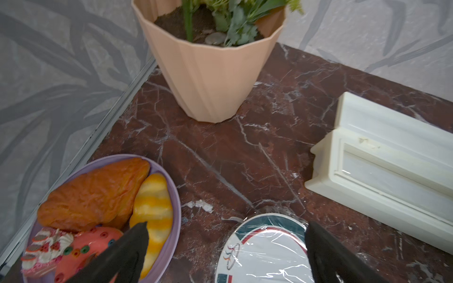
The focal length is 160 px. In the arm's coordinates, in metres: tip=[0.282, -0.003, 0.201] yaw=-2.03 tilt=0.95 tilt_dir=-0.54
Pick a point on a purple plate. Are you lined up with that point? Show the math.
Purple plate: at (167, 251)
Going straight down, the gripper lands at: (212, 228)
Offset right in the image ~ -0.063 m
Offset up in the image ~ -0.027 m
Image right, in the arm's axes = (cos(yaw), sin(yaw)) = (cos(-2.03), sin(-2.03)) = (-0.443, -0.896)
Image up, in the arm's axes = (-sin(yaw), cos(yaw)) = (0.896, -0.443)
Move = offset right * image right + offset up * image up = -0.063 * (-0.443, -0.896) + (-0.027) * (0.896, -0.443) = (0.004, 0.068) m
Goal = tip + move = (0.282, -0.003) + (0.004, 0.068) = (0.286, 0.065) m
Distance to move = sqrt(0.004**2 + 0.068**2) = 0.068 m
Lined up (within 0.02 m)? 0.068 >= 0.02, so no
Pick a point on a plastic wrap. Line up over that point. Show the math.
Plastic wrap: at (262, 255)
Going straight down, the gripper lands at: (212, 228)
Offset right in the image ~ 0.078 m
Offset up in the image ~ -0.035 m
Image right, in the arm's axes = (cos(yaw), sin(yaw)) = (cos(-2.03), sin(-2.03)) = (-0.443, -0.896)
Image up, in the arm's axes = (-sin(yaw), cos(yaw)) = (0.896, -0.443)
Move = offset right * image right + offset up * image up = 0.078 * (-0.443, -0.896) + (-0.035) * (0.896, -0.443) = (-0.066, -0.054) m
Goal = tip + move = (0.282, -0.003) + (-0.066, -0.054) = (0.216, -0.057) m
Distance to move = sqrt((-0.066)**2 + (-0.054)**2) = 0.085 m
Already lined up (within 0.02 m)? 0.085 >= 0.02, so no
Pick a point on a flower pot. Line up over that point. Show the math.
Flower pot: at (211, 75)
Going straight down, the gripper lands at: (212, 228)
Offset right in the image ~ -0.013 m
Offset up in the image ~ 0.159 m
Image right, in the arm's axes = (cos(yaw), sin(yaw)) = (cos(-2.03), sin(-2.03)) = (-0.443, -0.896)
Image up, in the arm's axes = (-sin(yaw), cos(yaw)) = (0.896, -0.443)
Move = offset right * image right + offset up * image up = -0.013 * (-0.443, -0.896) + 0.159 * (0.896, -0.443) = (0.148, -0.059) m
Goal = tip + move = (0.282, -0.003) + (0.148, -0.059) = (0.430, -0.062) m
Distance to move = sqrt(0.148**2 + (-0.059)**2) = 0.159 m
Already lined up (within 0.02 m)? 0.159 >= 0.02, so no
